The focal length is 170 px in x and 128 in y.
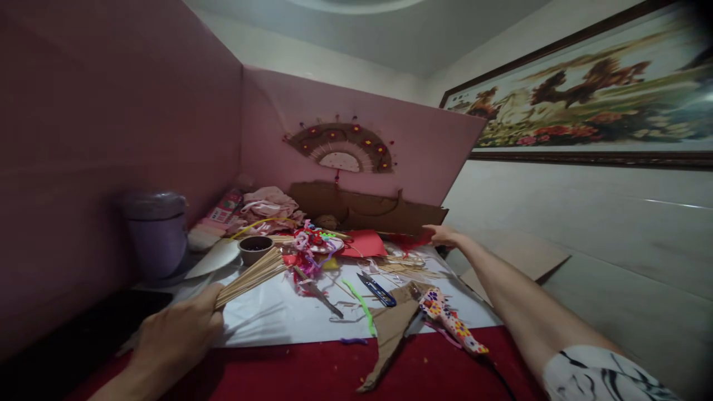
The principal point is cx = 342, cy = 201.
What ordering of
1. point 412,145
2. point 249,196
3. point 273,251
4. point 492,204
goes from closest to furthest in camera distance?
point 273,251, point 249,196, point 412,145, point 492,204

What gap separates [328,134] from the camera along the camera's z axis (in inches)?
21.49

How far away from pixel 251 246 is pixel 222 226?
4.26 inches

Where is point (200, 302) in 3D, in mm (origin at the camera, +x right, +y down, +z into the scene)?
(-172, 163, 211)

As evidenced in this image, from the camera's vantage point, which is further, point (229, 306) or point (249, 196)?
point (249, 196)

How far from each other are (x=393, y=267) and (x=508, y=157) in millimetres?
1527

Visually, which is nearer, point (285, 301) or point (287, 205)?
point (285, 301)

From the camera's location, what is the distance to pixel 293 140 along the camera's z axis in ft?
1.814

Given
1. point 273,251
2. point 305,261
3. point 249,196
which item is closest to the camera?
point 273,251

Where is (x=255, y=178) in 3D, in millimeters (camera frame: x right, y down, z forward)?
(-303, -105, 606)

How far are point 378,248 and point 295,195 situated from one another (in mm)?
384

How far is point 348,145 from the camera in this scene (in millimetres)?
571

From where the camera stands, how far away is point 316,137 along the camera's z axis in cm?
54.9

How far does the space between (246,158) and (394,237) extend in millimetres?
618

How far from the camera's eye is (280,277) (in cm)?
38.7

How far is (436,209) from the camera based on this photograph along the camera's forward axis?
0.703m

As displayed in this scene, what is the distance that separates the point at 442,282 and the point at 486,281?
0.206 meters

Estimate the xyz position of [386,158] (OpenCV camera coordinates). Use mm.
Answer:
(152, -196, 603)

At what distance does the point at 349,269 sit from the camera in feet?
1.485

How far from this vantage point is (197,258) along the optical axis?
0.380 m

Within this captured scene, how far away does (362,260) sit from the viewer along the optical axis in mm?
493

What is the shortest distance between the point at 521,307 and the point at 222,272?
50.5 centimetres

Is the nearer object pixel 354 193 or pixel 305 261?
pixel 305 261
